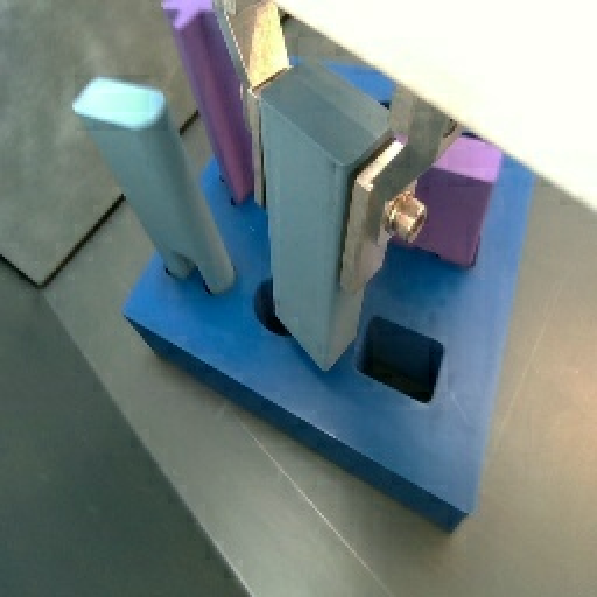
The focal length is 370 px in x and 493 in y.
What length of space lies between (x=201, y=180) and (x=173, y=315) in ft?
0.313

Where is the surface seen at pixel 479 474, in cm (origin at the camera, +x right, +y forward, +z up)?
(8.9, 17.2, -6.2)

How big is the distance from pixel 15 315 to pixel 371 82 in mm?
319

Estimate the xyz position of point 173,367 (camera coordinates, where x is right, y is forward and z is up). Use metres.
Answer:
(-0.092, 0.287, -0.039)

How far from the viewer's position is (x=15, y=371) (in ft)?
0.753

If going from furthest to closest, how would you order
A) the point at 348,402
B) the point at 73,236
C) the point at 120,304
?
the point at 73,236
the point at 120,304
the point at 348,402

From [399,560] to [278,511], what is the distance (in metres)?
0.074

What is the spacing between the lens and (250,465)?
24.4 cm

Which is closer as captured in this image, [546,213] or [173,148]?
[173,148]

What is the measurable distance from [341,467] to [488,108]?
194 millimetres

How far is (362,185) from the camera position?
0.366ft

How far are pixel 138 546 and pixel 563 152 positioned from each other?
0.213m

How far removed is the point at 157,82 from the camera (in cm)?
39.1

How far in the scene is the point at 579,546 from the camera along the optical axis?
0.631 ft

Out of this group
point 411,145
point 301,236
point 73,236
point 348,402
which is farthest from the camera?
point 73,236

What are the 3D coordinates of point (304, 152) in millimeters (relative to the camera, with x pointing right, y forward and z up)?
(4, 124, 38)

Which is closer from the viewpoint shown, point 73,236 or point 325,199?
point 325,199

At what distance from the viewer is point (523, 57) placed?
0.203 ft

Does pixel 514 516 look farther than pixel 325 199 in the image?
Yes

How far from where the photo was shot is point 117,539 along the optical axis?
0.183 m

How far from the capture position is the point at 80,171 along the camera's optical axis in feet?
1.177

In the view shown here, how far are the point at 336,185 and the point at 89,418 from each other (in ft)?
0.717

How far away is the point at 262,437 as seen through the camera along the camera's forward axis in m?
0.250
